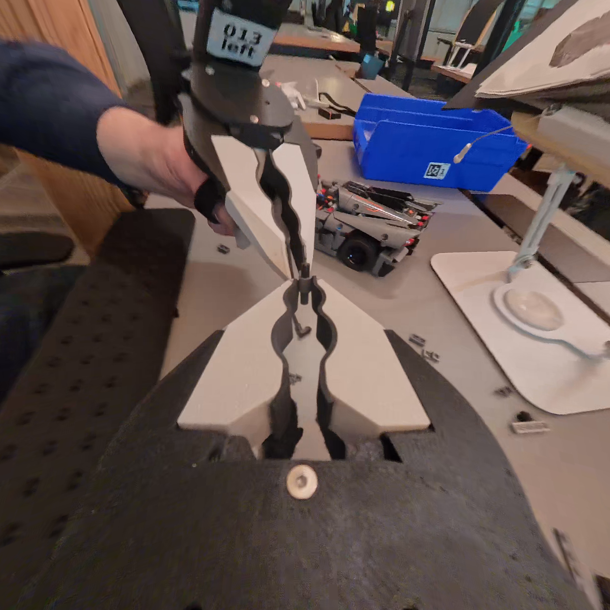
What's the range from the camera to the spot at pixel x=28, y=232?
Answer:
Maybe 47 cm.
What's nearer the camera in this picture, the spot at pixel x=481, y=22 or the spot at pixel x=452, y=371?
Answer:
The spot at pixel x=452, y=371 is closest.
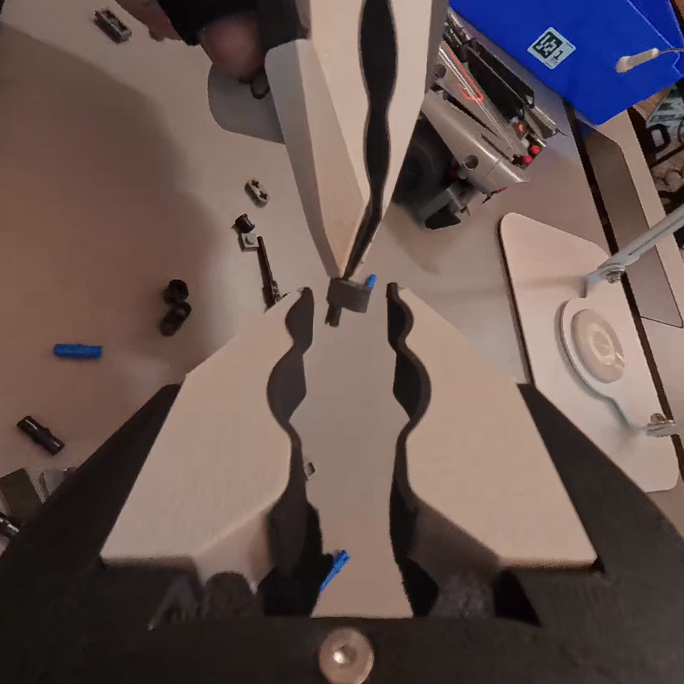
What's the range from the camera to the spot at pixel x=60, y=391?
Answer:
Maybe 18 cm.
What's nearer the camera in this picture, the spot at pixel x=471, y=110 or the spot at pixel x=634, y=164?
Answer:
The spot at pixel x=471, y=110 is closest.
